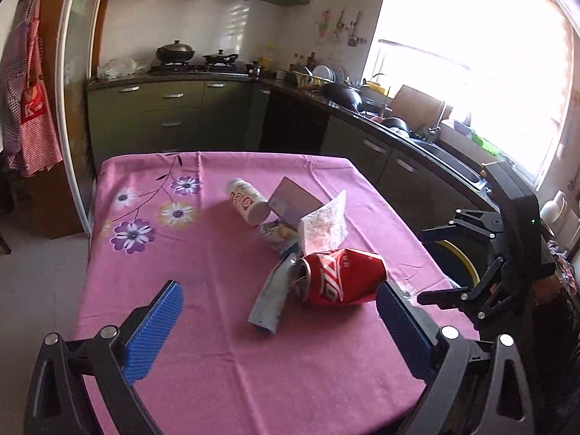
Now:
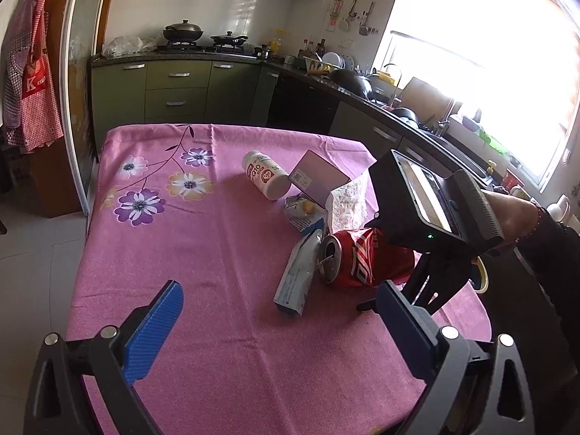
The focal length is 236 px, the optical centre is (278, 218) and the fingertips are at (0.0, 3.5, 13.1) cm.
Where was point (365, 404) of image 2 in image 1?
[336, 415]
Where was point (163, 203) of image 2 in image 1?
[153, 233]
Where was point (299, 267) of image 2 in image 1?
[273, 289]
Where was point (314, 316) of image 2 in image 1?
[288, 332]
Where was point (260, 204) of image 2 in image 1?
[242, 230]
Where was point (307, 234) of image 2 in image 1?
[283, 258]
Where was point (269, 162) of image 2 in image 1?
[249, 189]
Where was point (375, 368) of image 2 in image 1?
[347, 381]
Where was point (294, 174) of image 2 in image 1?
[272, 200]
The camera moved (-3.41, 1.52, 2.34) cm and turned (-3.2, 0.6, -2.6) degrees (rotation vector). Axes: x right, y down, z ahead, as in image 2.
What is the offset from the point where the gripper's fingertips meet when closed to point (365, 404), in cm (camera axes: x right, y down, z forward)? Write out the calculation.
In image 1: (336, 415)
Lens distortion: too large to triangulate
Depth: about 15.9 cm
Right of the camera: about 8.2 cm
Down from the camera: about 17.6 cm
Offset = (right, down, depth) - fingertips = (8.2, 17.6, 15.9) - (0.0, 3.5, 13.1) = (8.2, 14.1, 2.8) cm
Between the fingers? no
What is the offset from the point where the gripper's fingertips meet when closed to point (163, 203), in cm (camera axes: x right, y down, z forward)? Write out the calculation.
In image 1: (153, 233)
Lens distortion: too large to triangulate
Depth: about 29.0 cm
Right of the camera: about -15.5 cm
Down from the camera: about -1.9 cm
Offset = (right, down, depth) - fingertips = (-15.5, -1.9, 29.0) - (0.0, 3.5, 13.1) = (-15.5, -5.4, 15.9) cm
Between the fingers? no
